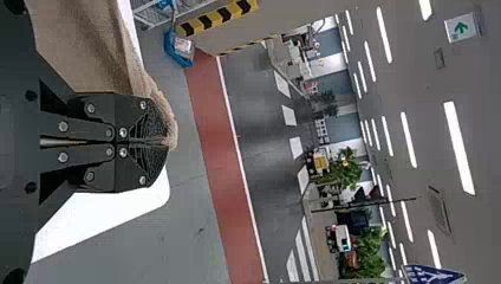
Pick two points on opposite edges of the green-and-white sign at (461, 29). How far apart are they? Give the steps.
Real span ≈ 20.7 cm
Opposite edges: (458, 17), (464, 38)
Apparent span = √((464 - 458)² + (38 - 17)²) = 22 px
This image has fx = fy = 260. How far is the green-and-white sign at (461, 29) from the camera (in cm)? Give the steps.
Distance from the camera = focal length × real span / apparent span = 260 × 20.7 / 22 = 244.6 cm
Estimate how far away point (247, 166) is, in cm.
342.9
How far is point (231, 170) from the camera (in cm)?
290.3
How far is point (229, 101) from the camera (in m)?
3.352
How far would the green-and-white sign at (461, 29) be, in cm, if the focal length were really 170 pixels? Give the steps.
Distance from the camera = focal length × real span / apparent span = 170 × 20.7 / 22 = 160.0 cm
